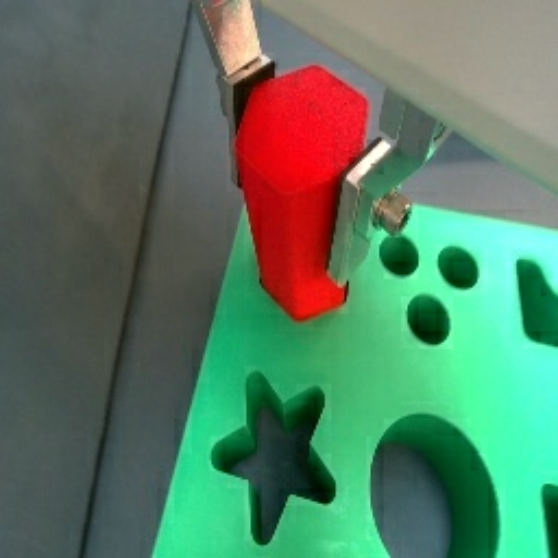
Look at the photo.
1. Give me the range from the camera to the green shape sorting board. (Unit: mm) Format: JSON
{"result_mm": 167}
